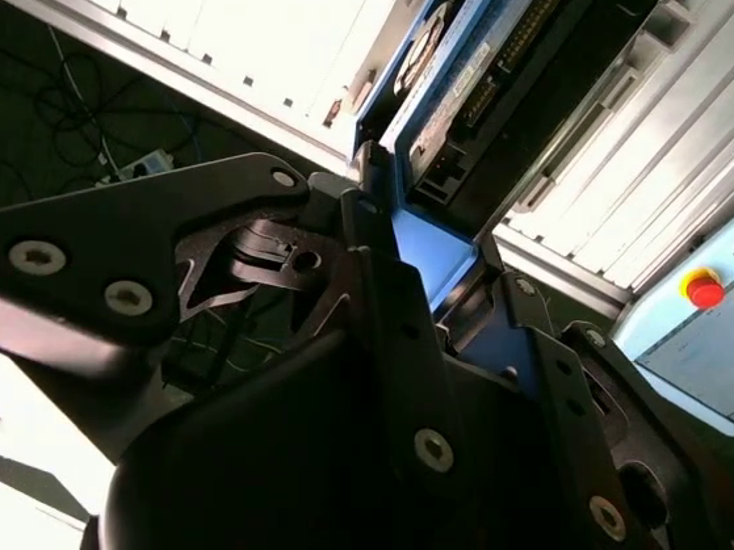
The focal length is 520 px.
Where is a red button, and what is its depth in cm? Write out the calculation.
Position in the image: (705, 293)
Endpoints: (693, 303), (716, 281)
Apparent size = sqrt((716 - 693)^2 + (303 - 281)^2) = 32 px
Physical size ≈ 2.8 cm
Distance from the camera = focal length * physical size / apparent size = 520 * 2.8 / 32 = 45.5 cm
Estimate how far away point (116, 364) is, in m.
0.066
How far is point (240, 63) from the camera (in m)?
0.458
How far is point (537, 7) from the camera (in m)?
0.116
